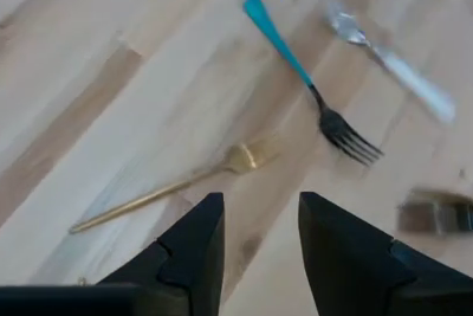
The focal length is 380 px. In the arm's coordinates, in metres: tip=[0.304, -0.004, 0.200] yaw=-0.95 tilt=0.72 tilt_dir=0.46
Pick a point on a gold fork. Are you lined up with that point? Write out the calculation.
Gold fork: pixel (248, 156)
Where the gripper would land if it went straight down: (204, 258)
Error right in the picture ≈ 0.036 m
Error up in the picture ≈ 0.085 m
Picture right, in the arm's axes = (cos(yaw), sin(yaw)) = (cos(-0.95), sin(-0.95)) = (0.582, -0.813)
Picture up, in the arm's axes = (-sin(yaw), cos(yaw)) = (0.813, 0.582)
Move = error right × picture right + error up × picture up = 0.036 × (0.582, -0.813) + 0.085 × (0.813, 0.582) = (0.090, 0.020) m
Target = tip + move = (0.304, -0.004) + (0.090, 0.020) = (0.394, 0.016) m
Length of the move = √(0.090² + 0.020²) = 0.092 m
Lined up (within 0.02 m)? 0.092 ≥ 0.02, so no
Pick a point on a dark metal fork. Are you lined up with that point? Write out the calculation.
Dark metal fork: pixel (337, 131)
Where the gripper would land if it went straight down: (204, 258)
Error right in the picture ≈ 0.117 m
Error up in the picture ≈ 0.110 m
Picture right, in the arm's axes = (cos(yaw), sin(yaw)) = (cos(-0.95), sin(-0.95)) = (0.582, -0.813)
Picture up, in the arm's axes = (-sin(yaw), cos(yaw)) = (0.813, 0.582)
Move = error right × picture right + error up × picture up = 0.117 × (0.582, -0.813) + 0.110 × (0.813, 0.582) = (0.158, -0.031) m
Target = tip + move = (0.304, -0.004) + (0.158, -0.031) = (0.462, -0.035) m
Length of the move = √(0.158² + (-0.031)²) = 0.161 m
Lined up (within 0.02 m)? 0.161 ≥ 0.02, so no
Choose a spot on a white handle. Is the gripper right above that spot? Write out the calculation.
White handle: pixel (440, 103)
Where the gripper would land if it went straight down: (204, 258)
Error right in the picture ≈ 0.226 m
Error up in the picture ≈ 0.146 m
Picture right, in the arm's axes = (cos(yaw), sin(yaw)) = (cos(-0.95), sin(-0.95)) = (0.582, -0.813)
Picture up, in the arm's axes = (-sin(yaw), cos(yaw)) = (0.813, 0.582)
Move = error right × picture right + error up × picture up = 0.226 × (0.582, -0.813) + 0.146 × (0.813, 0.582) = (0.250, -0.099) m
Target = tip + move = (0.304, -0.004) + (0.250, -0.099) = (0.554, -0.103) m
Length of the move = √(0.250² + (-0.099)²) = 0.269 m
Lined up (within 0.02 m)? 0.269 ≥ 0.02, so no
